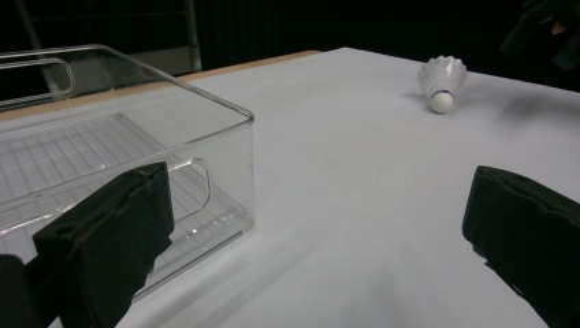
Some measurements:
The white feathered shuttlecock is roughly 6 centimetres across.
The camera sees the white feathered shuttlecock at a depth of 39 centimetres.
